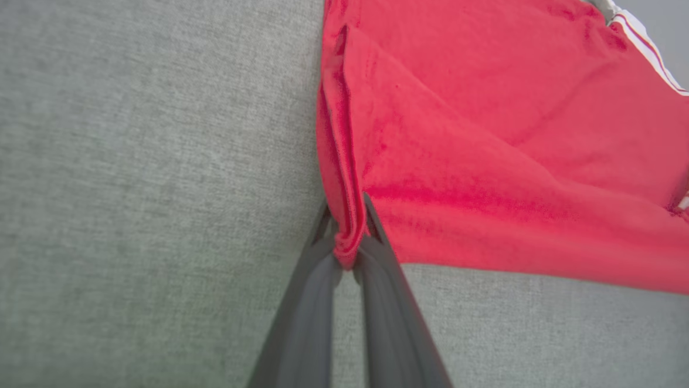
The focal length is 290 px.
Looking at this photo, is the spot at pixel <437, 28> or the spot at pixel <591, 6> farther from where the picture was taken?
(1) the spot at pixel <437, 28> (2) the spot at pixel <591, 6>
(2) the spot at pixel <591, 6>
Now find how far the spot at pixel <436, 270> is from the spot at pixel <437, 28>.
(1) 6cm (2) 13cm (3) 9cm
(2) 13cm
Is the spot at pixel <436, 270> farther from the camera than the spot at pixel <556, 223>, or is it the other way around?
(1) the spot at pixel <556, 223> (2) the spot at pixel <436, 270>
(1) the spot at pixel <556, 223>
Say the depth of the spot at pixel <297, 153>.
(1) 12cm (2) 7cm
(1) 12cm
I'm trying to tell which is farther from the camera, the spot at pixel <54, 383> or the spot at pixel <638, 208>.
(1) the spot at pixel <638, 208> (2) the spot at pixel <54, 383>
(1) the spot at pixel <638, 208>
